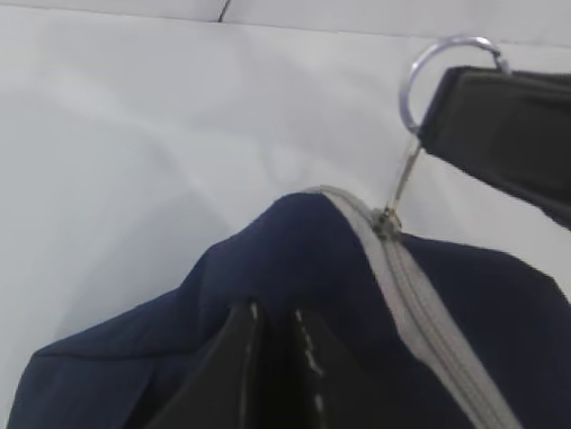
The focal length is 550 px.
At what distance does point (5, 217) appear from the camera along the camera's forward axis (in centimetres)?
32.1

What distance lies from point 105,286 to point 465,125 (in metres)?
0.241

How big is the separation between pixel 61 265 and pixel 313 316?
25.2 cm

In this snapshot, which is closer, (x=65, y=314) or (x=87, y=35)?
(x=65, y=314)

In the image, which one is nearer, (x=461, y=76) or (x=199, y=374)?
(x=199, y=374)

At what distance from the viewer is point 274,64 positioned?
1.566 ft

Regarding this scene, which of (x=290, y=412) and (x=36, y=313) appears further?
(x=36, y=313)

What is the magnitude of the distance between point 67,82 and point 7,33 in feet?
0.177

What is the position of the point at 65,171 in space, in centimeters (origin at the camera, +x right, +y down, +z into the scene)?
(-14.1, -2.7, 35.1)

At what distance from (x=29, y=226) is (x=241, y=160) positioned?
0.156 meters

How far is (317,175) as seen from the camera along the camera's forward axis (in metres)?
0.440

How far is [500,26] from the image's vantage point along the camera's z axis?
60.3cm

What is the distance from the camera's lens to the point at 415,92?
53.9 centimetres

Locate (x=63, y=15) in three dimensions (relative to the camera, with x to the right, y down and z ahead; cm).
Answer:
(-16.6, -14.9, 40.7)

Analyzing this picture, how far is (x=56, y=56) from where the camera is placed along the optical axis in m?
0.388

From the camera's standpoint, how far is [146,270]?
0.342m

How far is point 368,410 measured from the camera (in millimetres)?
79
